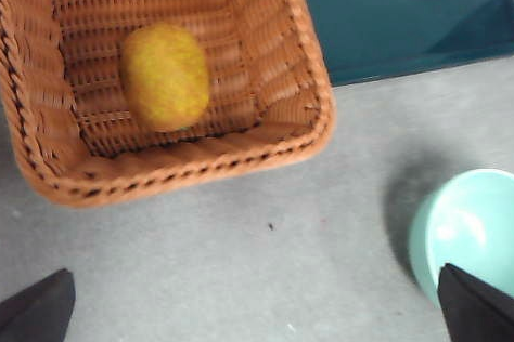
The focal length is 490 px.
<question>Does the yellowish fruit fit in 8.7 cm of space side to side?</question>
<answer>Yes</answer>
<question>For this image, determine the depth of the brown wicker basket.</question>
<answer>27.5 cm</answer>
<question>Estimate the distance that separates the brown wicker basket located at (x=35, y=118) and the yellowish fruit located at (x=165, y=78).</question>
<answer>7.8 cm</answer>
